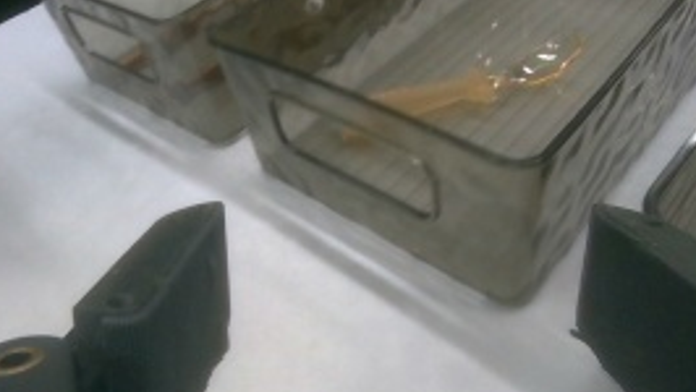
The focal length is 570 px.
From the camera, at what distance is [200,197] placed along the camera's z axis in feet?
0.937

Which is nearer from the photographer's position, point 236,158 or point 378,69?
point 236,158

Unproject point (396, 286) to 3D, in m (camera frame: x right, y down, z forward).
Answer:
(0.020, 0.036, 0.229)

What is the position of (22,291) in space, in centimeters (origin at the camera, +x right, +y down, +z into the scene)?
(-14.9, 4.4, 26.0)

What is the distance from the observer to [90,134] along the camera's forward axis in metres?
0.340

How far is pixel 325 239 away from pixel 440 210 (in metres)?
0.071

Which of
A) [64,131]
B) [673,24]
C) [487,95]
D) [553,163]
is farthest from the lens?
[64,131]

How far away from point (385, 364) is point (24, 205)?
0.715ft

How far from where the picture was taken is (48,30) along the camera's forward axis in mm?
448

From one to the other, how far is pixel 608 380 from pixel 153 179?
0.763 feet

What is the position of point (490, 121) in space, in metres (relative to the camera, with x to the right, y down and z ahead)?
(0.072, -0.038, 0.287)

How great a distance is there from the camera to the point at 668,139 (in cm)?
25.7

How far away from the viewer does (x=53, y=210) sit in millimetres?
297

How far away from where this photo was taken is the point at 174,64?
0.275 meters

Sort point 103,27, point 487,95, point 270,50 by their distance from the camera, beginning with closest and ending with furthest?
point 270,50
point 487,95
point 103,27

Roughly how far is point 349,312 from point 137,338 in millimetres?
165

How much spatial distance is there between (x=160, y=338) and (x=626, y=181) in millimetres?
228

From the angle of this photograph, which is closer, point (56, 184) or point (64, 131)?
point (56, 184)

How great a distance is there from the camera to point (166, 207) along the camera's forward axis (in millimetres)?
284

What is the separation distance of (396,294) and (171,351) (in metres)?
0.163

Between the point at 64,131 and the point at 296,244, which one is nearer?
the point at 296,244

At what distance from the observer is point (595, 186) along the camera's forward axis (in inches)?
8.52

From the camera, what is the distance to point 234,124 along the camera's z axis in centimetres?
30.6
